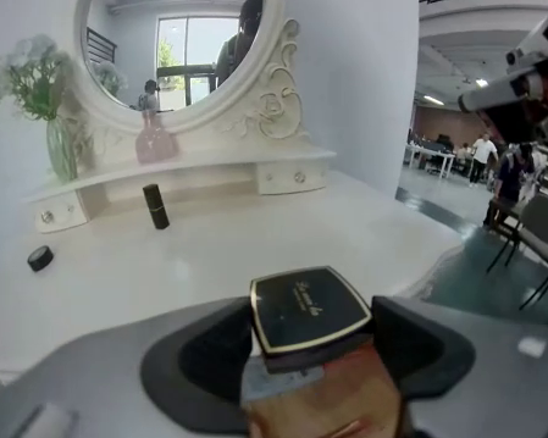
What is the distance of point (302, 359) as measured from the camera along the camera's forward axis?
0.09m

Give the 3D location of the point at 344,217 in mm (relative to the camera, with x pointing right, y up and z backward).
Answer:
(128, 1, -316)

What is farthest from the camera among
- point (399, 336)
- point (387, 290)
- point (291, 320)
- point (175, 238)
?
point (175, 238)

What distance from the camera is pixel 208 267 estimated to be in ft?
0.75

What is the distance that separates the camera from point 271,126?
0.43m

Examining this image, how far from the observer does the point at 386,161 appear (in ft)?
2.26

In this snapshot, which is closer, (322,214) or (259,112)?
(322,214)

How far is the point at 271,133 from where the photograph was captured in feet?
1.46

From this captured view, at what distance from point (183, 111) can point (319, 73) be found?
15.62 inches

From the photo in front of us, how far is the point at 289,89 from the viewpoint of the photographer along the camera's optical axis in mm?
399

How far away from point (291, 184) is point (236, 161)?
127 mm

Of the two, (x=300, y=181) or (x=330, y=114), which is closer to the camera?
(x=300, y=181)

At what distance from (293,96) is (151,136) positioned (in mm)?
342

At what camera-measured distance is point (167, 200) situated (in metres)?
0.40

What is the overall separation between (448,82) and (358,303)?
224.12 inches

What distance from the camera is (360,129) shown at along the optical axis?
57.8 cm

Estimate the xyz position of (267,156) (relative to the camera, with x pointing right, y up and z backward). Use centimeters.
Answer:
(-1.4, 12.3, -35.4)

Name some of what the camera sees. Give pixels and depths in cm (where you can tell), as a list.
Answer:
- oval mirror [177,11]
- pink bottle [155,140]: 34.0 cm
- drawer [292,178]: 39.1 cm
- compact [308,309]: 10.4 cm
